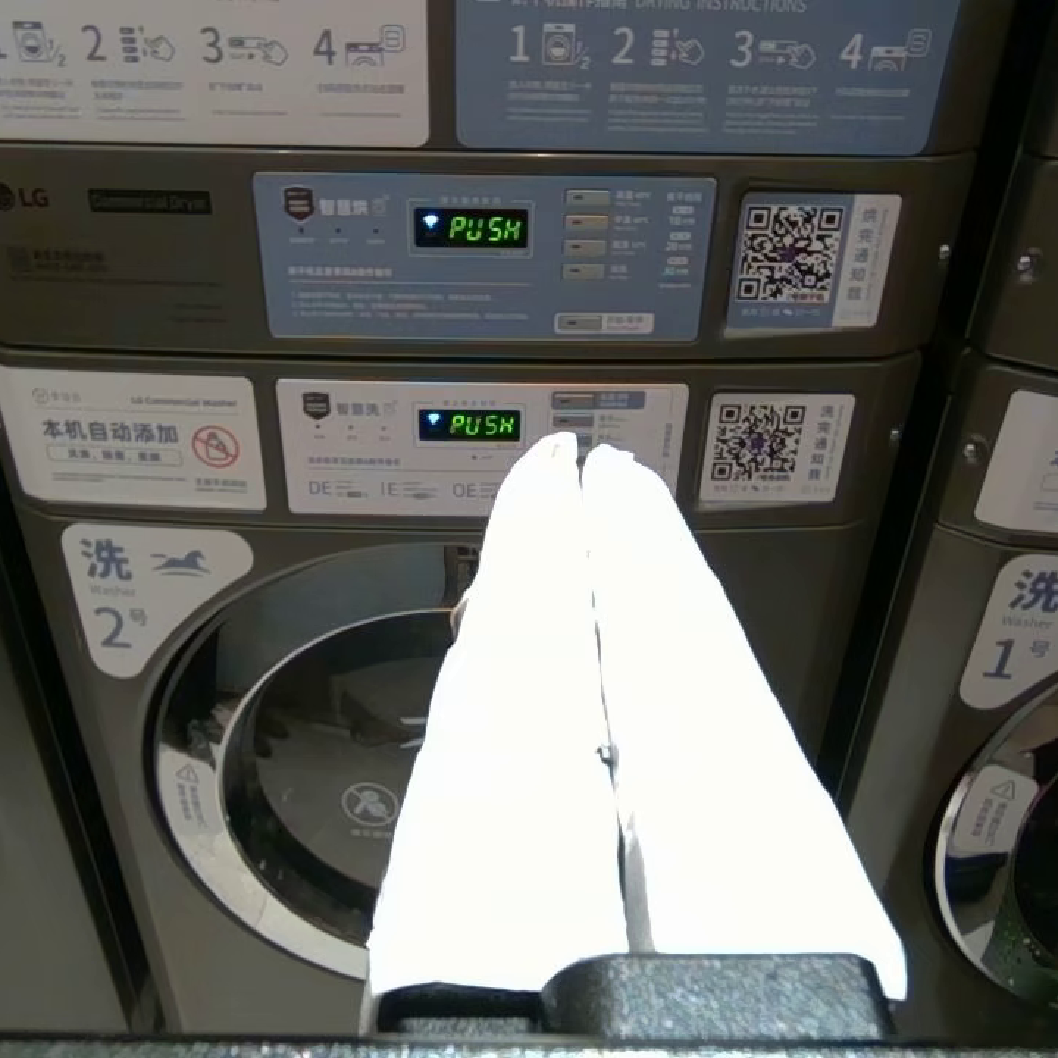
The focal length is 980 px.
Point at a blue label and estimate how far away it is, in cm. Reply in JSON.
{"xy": [598, 75], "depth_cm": 55.1}
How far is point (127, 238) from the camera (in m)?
0.603
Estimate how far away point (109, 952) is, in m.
1.059
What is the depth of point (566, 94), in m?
0.556
